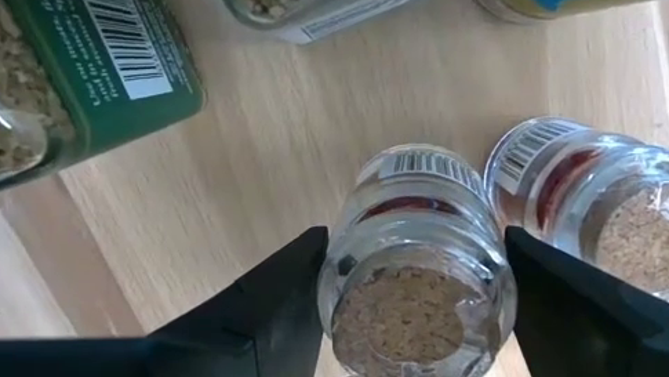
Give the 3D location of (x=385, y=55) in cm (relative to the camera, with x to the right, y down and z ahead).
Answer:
(1.6, -4.1, 13.5)

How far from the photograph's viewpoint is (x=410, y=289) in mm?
73

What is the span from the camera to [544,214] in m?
0.107

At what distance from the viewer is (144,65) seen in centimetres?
10.6

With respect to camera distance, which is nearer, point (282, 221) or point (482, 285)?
point (482, 285)

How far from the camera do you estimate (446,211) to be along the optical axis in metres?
0.085

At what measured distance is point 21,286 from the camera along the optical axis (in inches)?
8.17

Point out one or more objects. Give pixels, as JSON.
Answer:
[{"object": "clear cork-topped jar", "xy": [414, 283]}]

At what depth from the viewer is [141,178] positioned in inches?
5.77

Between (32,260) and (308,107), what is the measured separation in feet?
0.486

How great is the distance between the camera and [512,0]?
0.362 ft

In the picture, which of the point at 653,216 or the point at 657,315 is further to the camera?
the point at 653,216

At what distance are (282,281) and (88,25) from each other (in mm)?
62

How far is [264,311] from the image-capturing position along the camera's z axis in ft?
0.220

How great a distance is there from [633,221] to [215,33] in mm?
120

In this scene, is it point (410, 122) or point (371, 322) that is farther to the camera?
point (410, 122)

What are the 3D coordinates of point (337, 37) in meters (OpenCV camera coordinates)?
(0.001, -0.046, 0.134)

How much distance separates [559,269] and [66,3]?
0.333ft
